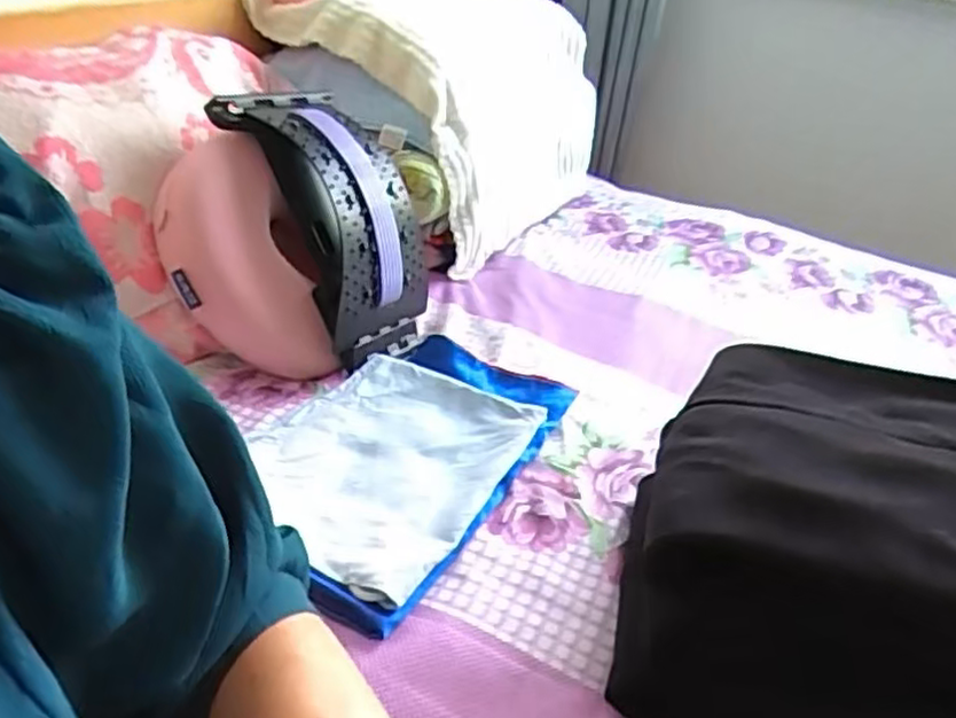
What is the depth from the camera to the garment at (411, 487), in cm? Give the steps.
Edge pixels: (551, 379), (354, 629)
Real size across the line of sight: about 28.7 cm
Size in pixels = sqrt((551 - 354)^2 + (629 - 379)^2) = 318 px
Focal length: about 790 px
Distance from the camera = focal length * real size / size in pixels = 790 * 28.7 / 318 = 71.3 cm
